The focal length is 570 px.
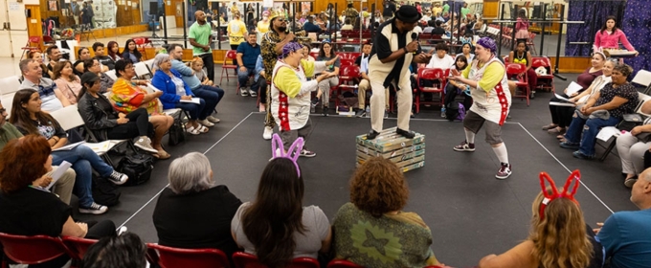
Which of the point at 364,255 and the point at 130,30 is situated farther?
the point at 130,30

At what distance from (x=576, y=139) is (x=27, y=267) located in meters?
5.86

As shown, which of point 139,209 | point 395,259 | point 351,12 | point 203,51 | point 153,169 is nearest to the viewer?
point 395,259

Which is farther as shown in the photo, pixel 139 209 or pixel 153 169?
pixel 153 169

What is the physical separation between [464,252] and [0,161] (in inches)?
117

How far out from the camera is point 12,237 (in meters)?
3.01

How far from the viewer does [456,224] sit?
4.48 meters

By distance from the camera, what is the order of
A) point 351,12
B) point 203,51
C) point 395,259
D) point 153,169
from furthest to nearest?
point 351,12, point 203,51, point 153,169, point 395,259

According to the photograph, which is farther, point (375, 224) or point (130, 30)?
point (130, 30)

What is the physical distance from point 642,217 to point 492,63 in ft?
9.96

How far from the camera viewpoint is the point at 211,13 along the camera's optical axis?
17797mm

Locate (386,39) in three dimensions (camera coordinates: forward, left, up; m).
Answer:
(5.36, -0.57, 0.89)

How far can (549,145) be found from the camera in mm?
6898

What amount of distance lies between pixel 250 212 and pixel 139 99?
3.99m

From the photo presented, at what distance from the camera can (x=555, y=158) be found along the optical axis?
638cm

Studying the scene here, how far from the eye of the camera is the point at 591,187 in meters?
5.42

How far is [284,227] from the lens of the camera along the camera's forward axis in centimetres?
264

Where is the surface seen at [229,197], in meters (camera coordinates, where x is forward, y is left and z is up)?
(3.03, 0.51, -0.34)

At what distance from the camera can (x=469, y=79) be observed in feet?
18.6

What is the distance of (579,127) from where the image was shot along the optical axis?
669cm

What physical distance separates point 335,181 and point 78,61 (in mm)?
4516

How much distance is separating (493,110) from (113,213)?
3.62 m

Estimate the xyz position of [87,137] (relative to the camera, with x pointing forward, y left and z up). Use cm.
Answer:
(584, 244, -3)
